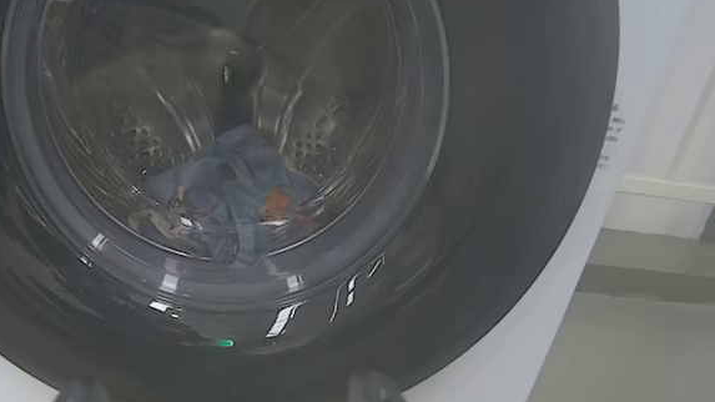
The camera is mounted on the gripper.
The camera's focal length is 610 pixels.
Input: From the camera, how far is the spot at pixel [518, 25]? Roughly is fine. Write numbers in words.
Output: Thirty-nine centimetres
Input: Measure the straight-line distance from the spot at pixel [604, 50] to the spot at pixel [690, 385]. Roughly is fine. Write numbers in words.
Output: Ninety centimetres
Input: What's the camera depth reading for the spot at pixel [347, 177]? Roughly is fine. Write numbers in words.
Output: Fifty centimetres
Input: What is the direct line distance between the spot at pixel [518, 25] and the spot at pixel [347, 177]? Roughly is fine. Write numbers in words.
Output: Seventeen centimetres
Input: depth of the spot at pixel [584, 25]
Roughly is fine. Write numbers in words.
Output: Thirty-nine centimetres
